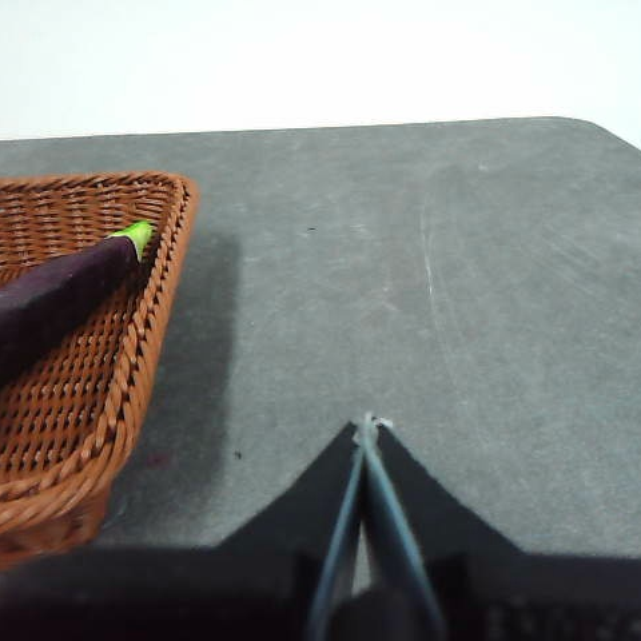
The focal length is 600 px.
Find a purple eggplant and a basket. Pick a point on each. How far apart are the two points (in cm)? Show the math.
Purple eggplant: at (34, 317), depth ≈ 30.1 cm
Basket: at (60, 387), depth ≈ 30.5 cm
Difference in the image plane ≈ 3.7 cm
Depth difference = 30.5 − 30.1 = 0.4 cm
Straight-line distance = √(difference in the image plane² + depth difference²) = √(3.7² + 0.4²) = 3.7 cm
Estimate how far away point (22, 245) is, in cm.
39.7
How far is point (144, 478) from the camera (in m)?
0.269
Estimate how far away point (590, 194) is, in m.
0.554
